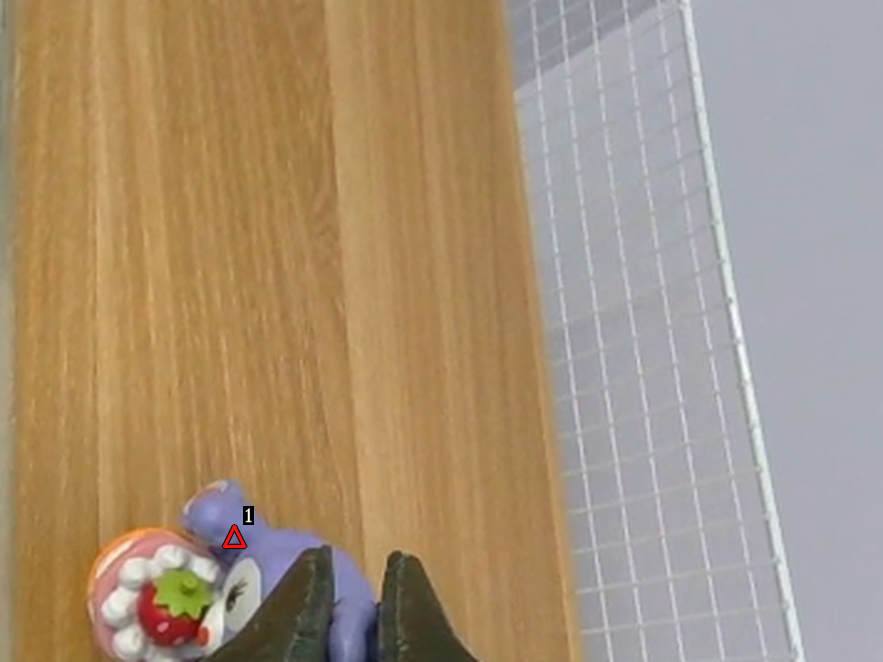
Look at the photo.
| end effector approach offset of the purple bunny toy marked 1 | 0.9 in. |
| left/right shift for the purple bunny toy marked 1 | Left by 0.9 in. |
